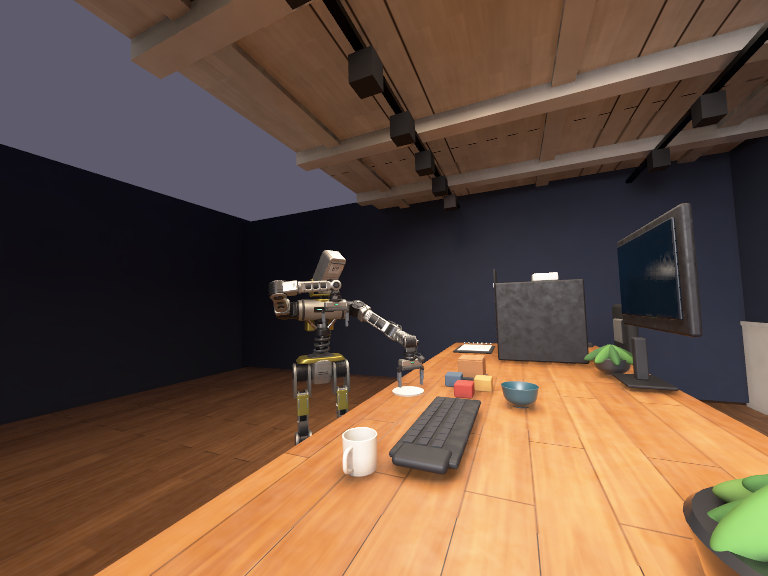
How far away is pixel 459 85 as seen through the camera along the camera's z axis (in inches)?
95.96

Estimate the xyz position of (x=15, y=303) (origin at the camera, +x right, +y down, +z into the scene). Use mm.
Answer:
(-4439, 187, 3674)

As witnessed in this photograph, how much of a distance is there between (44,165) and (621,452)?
20.616 feet

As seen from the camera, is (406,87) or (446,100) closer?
(406,87)

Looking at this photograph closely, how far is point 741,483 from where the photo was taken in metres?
0.436

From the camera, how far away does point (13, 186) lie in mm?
3705

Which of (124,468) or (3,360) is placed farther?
(3,360)

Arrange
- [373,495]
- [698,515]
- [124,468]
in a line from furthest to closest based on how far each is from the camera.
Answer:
[124,468] > [373,495] > [698,515]

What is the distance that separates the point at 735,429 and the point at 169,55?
3246mm

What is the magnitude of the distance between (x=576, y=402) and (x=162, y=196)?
6.470m

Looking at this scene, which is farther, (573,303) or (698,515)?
(573,303)

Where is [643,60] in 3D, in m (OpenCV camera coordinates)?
(1.862, -1.632, 2.188)

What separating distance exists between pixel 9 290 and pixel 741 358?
862.9cm

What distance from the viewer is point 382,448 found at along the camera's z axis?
88.5cm

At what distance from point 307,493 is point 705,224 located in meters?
5.219

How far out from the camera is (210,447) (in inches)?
110.43

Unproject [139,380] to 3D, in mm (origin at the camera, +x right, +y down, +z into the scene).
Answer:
(-3872, 1465, 4831)

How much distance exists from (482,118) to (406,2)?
3.802ft

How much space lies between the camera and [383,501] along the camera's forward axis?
644 mm

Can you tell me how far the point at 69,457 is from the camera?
2.678m

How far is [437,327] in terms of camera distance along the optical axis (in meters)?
4.951

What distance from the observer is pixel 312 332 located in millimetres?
5921

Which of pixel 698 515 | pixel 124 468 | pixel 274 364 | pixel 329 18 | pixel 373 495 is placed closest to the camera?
pixel 698 515
